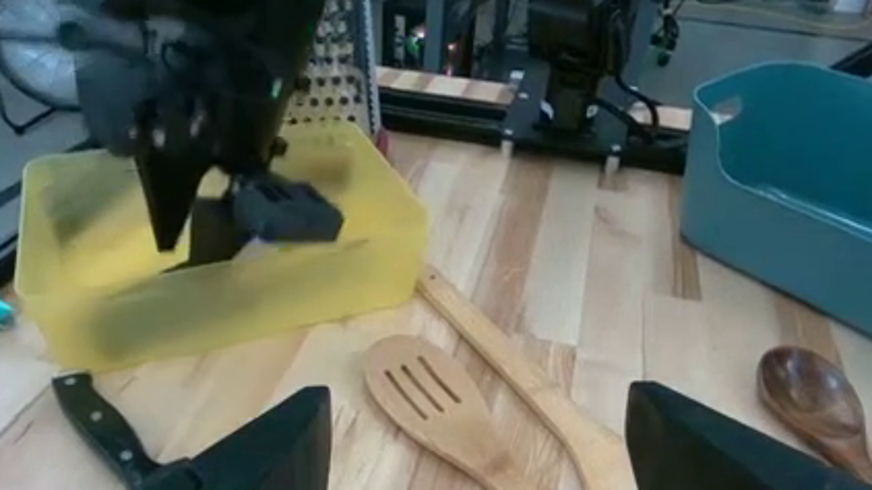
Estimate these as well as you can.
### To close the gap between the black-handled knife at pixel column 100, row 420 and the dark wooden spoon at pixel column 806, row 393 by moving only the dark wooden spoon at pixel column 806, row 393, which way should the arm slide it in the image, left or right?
left

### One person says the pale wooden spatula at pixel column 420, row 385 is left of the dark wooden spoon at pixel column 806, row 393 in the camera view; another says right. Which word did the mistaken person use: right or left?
right

